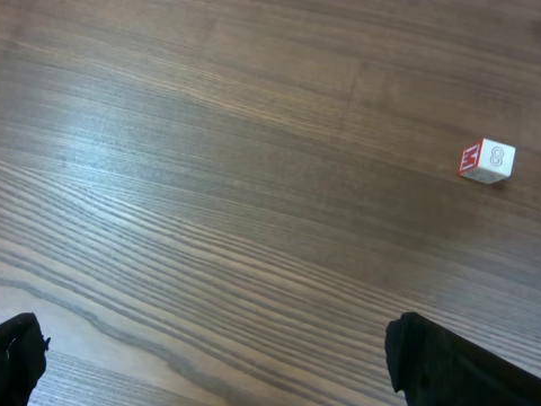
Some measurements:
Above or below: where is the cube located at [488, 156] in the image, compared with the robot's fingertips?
above
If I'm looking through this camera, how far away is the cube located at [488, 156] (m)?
0.333 meters
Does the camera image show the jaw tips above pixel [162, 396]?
yes
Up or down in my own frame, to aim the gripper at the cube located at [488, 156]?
down
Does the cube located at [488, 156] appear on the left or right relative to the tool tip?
right
